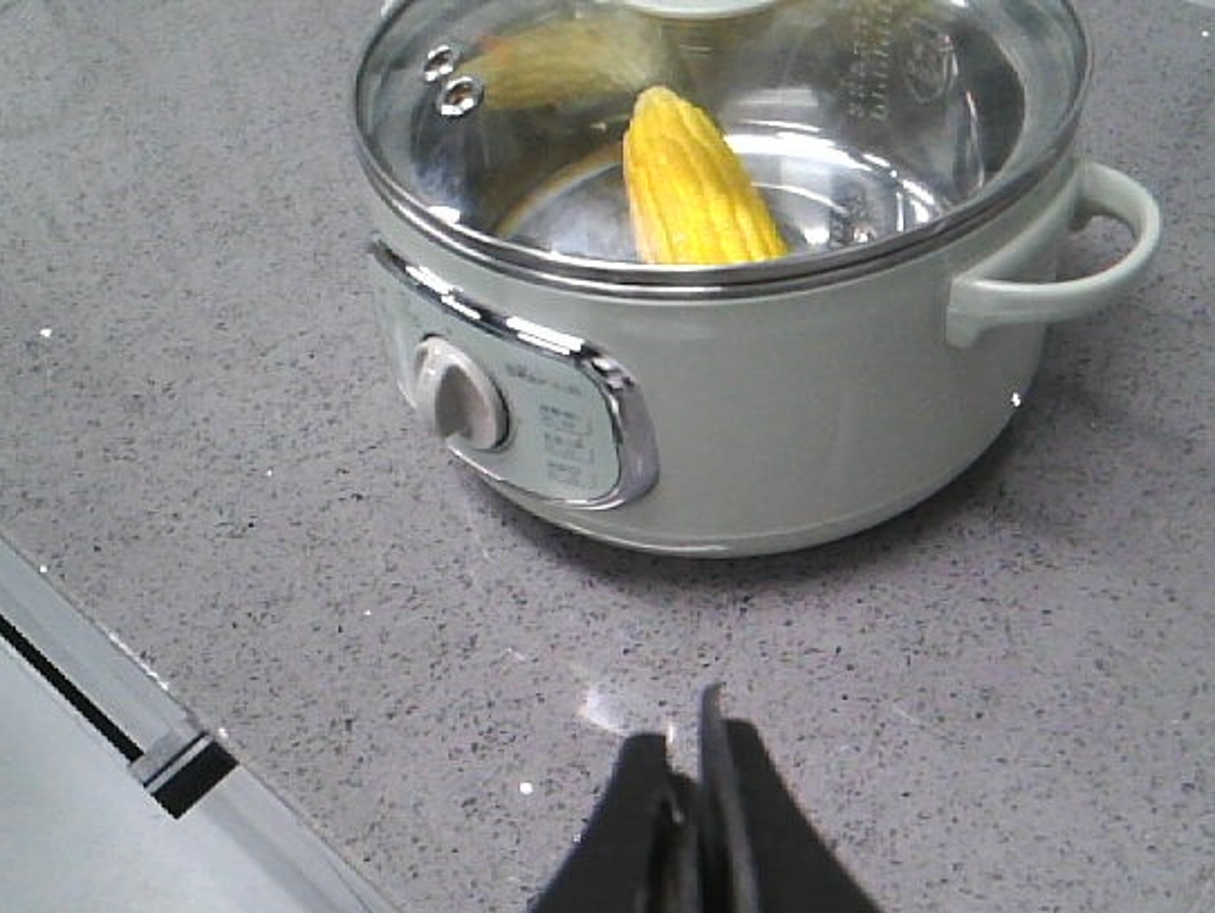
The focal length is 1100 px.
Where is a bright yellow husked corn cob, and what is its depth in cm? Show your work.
Location: (696, 207)
Opposite edges: (626, 185), (743, 167)
Size in pixels = √((743 - 626)² + (185 - 167)²) = 118 px
True size ≈ 4.6 cm
Depth = focal length × true size / size in pixels = 1100 × 4.6 / 118 = 42.9 cm
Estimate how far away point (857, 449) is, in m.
0.35
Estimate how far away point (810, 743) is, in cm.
35.8
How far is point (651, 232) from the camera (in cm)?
40.1
